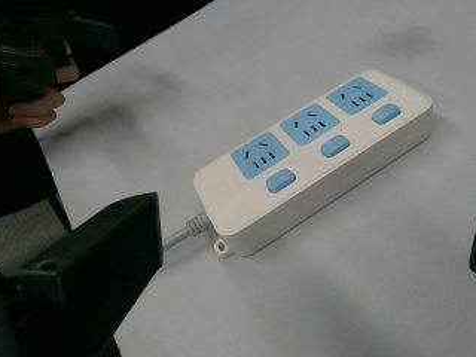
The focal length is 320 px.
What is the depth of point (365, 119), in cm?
21.9
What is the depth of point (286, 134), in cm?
23.3
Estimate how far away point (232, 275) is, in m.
0.206
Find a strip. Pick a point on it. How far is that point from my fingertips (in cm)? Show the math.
Where the fingertips would meet: at (307, 197), depth ≈ 11.2 cm
Strip: at (314, 155), depth ≈ 21.2 cm
Forward = object depth - fingertip depth = 21.2 - 11.2 = 10.0 cm
Right of the fingertips ≈ 1.2 cm
Down from the fingertips ≈ -2.1 cm
Total distance = √(forward² + right² + down²) = √(10.0² + 1.2² + (-2.1)²) = 10.3 cm
